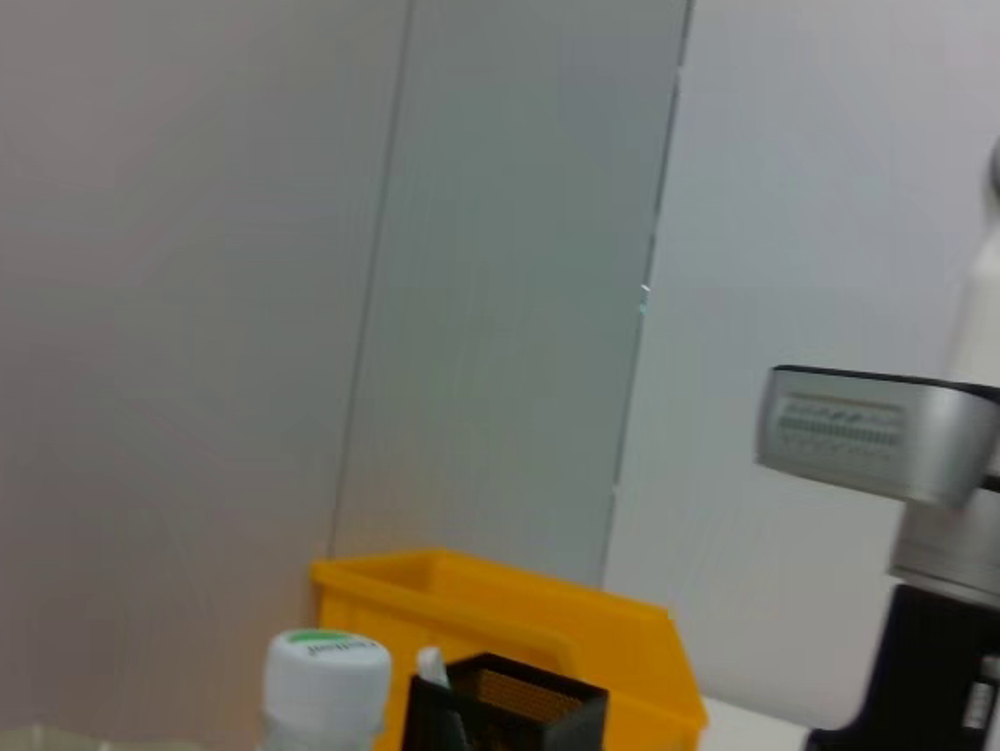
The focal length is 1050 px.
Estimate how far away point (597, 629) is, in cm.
69.7
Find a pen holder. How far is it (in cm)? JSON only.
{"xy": [506, 727], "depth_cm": 46.9}
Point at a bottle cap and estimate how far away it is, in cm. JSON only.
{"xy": [326, 680], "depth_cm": 25.5}
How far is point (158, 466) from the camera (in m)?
0.560
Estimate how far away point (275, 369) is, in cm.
62.1
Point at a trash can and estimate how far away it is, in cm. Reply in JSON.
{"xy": [585, 623], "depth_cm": 70.2}
